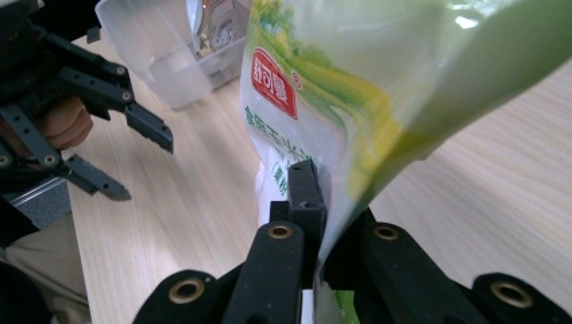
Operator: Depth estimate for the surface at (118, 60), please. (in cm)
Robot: About 44.5 cm.
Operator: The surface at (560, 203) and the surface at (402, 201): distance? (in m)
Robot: About 0.114 m.
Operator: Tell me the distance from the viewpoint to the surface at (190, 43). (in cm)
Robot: About 43.2 cm.
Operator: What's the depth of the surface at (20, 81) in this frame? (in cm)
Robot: About 19.2 cm.
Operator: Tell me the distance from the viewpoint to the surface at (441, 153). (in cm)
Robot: About 26.3 cm.
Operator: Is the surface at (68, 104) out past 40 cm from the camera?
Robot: No.
